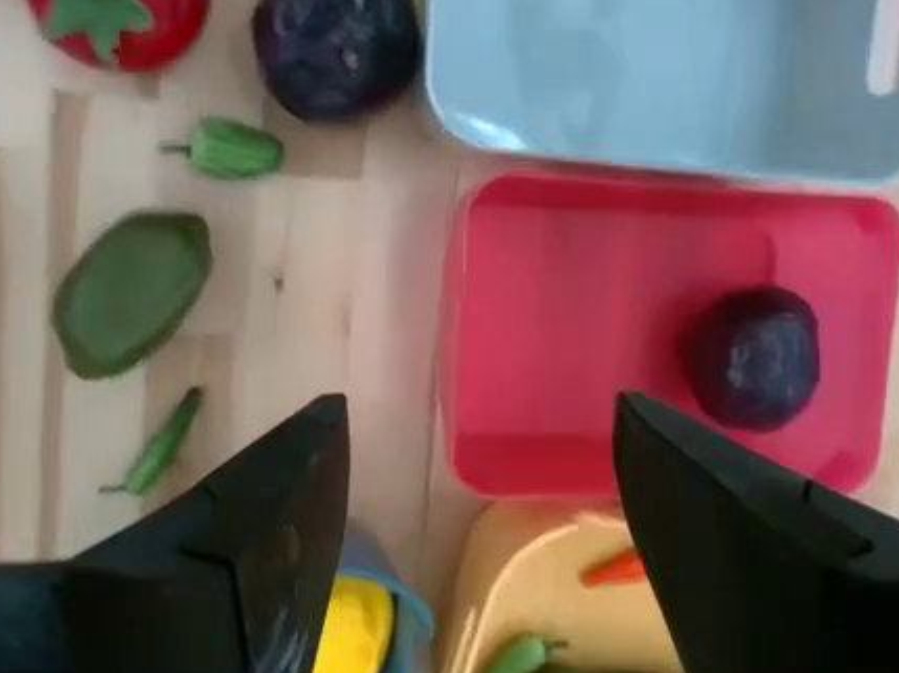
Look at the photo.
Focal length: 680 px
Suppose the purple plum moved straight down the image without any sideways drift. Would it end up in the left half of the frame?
no
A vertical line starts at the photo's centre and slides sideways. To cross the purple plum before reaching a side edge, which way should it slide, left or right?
right
